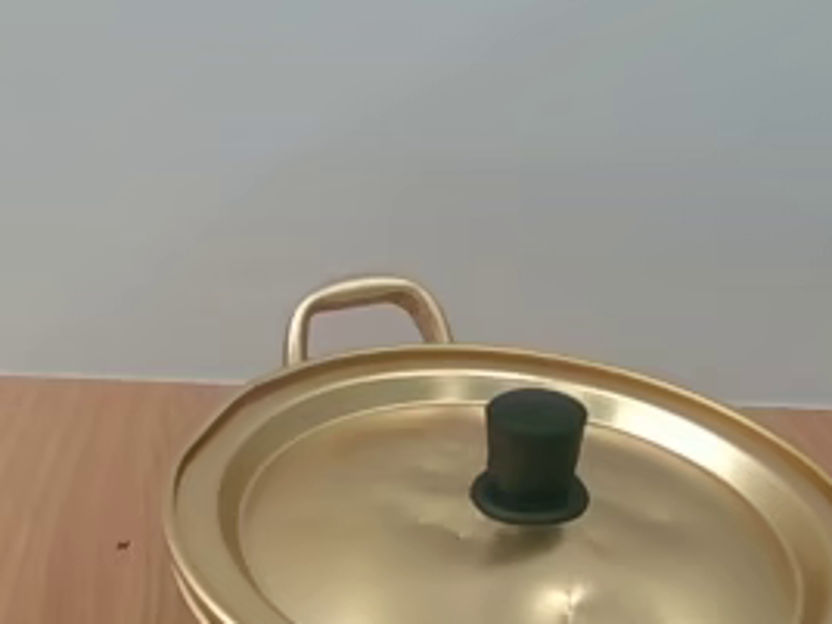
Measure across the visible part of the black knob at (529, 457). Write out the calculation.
True span ~ 3.2 cm
Opposite edges: (529, 389), (529, 526)
Span in pixels = 526 - 389 = 137 px
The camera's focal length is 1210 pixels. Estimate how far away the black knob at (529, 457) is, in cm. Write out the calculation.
Distance = focal length * true span / span in pixels = 1210 * 3.2 / 137 = 28.3 cm
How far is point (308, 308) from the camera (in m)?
0.361
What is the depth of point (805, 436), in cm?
48.7
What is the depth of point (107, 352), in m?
0.488
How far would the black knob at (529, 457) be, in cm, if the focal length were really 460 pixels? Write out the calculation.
Distance = focal length * true span / span in pixels = 460 * 3.2 / 137 = 10.7 cm
